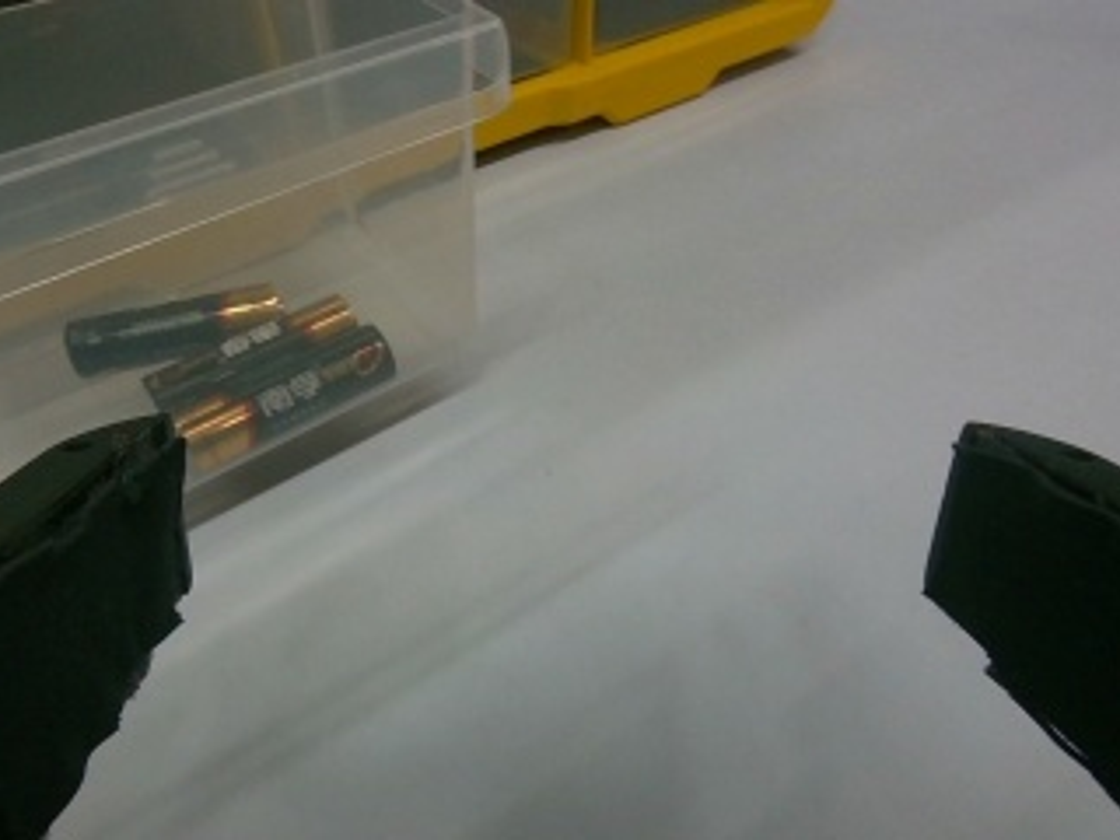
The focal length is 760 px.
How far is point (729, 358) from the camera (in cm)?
20.9
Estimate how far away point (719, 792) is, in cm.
13.1
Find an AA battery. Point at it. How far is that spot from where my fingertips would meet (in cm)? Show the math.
Where the fingertips would meet: pixel (550, 471), depth ≈ 11.4 cm
AA battery: pixel (169, 330), depth ≈ 13.5 cm
Ahead = object depth - fingertip depth = 13.5 - 11.4 = 2.1 cm
Right of the fingertips ≈ -6.6 cm
Down from the fingertips ≈ -2.3 cm
Straight-line distance = √(ahead² + right² + down²) = √(2.1² + (-6.6)² + (-2.3)²) = 7.3 cm
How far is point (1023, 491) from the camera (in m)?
0.07
